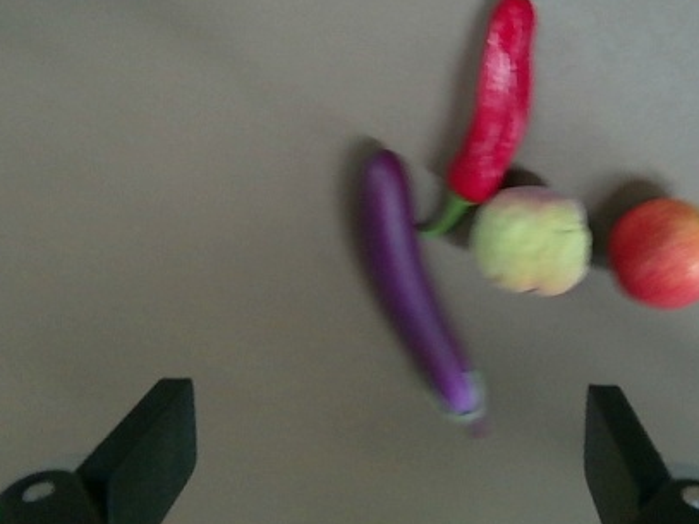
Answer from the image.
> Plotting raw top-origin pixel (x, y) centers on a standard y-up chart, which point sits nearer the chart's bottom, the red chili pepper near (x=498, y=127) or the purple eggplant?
The red chili pepper.
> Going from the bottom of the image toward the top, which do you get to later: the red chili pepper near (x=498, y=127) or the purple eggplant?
The red chili pepper.
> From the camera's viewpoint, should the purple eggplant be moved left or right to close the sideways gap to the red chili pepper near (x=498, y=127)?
Right.
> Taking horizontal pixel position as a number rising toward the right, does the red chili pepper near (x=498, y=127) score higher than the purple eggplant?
Yes.
